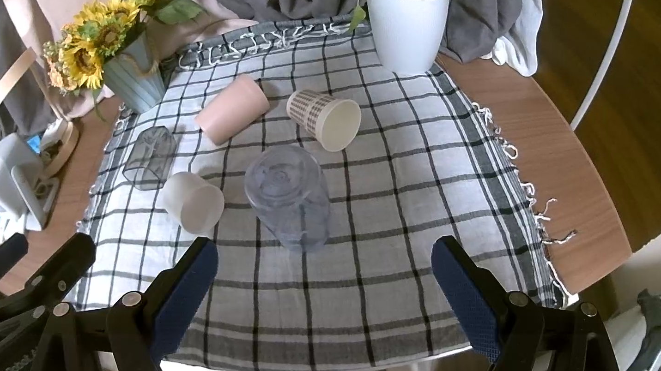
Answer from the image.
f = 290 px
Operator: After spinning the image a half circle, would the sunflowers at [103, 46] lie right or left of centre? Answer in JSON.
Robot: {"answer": "right"}
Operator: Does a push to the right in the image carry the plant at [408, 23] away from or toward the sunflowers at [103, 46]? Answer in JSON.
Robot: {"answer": "away from"}
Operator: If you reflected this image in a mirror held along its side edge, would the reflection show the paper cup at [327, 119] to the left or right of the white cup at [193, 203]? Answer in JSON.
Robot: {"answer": "left"}
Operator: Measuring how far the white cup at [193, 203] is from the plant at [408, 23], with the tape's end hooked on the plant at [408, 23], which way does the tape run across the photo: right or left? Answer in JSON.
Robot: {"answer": "left"}
